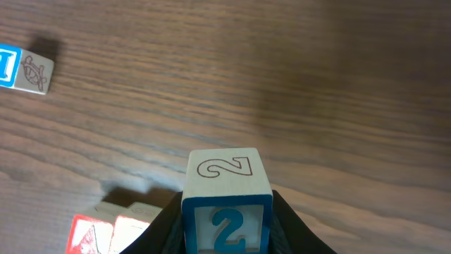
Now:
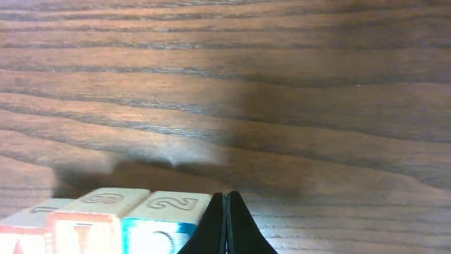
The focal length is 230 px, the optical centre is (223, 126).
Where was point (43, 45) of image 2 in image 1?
[110, 103]
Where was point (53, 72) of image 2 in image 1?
[113, 121]
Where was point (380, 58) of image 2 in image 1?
[306, 150]
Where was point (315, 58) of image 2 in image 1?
[272, 144]
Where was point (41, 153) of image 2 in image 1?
[94, 171]
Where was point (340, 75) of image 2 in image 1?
[284, 155]
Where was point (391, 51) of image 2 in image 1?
[312, 147]
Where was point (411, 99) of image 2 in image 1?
[319, 174]
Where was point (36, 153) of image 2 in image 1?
[90, 170]
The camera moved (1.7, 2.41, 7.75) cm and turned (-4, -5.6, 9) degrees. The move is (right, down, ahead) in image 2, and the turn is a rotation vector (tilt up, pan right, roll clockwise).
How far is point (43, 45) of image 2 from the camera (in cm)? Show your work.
Same point in image 1: (110, 103)
Lens distortion: small
Corrected for the turn = (110, 103) rotated by (4, 5.6, -9) degrees = (133, 104)
Shift in x = 133 - 43 = 90 px
Pixels from centre = 133 - 223 = -90 px
Depth = (focal length * move right - pixels from centre * move ahead) / shift = (230 * 1.7 - (-90) * 7.75) / 90 = (391 - (-697.5)) / 90 = 1088.5 / 90 = 12.1 cm
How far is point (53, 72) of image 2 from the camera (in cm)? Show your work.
Same point in image 1: (113, 121)
Lens distortion: small
Corrected for the turn = (113, 121) rotated by (4, 5.6, -9) degrees = (139, 120)
Shift in x = 139 - 53 = 86 px
Pixels from centre = 139 - 223 = -84 px
Depth = (focal length * move right - pixels from centre * move ahead) / shift = (230 * 1.7 - (-84) * 7.75) / 86 = (391 - (-651)) / 86 = 1042 / 86 = 12.1 cm
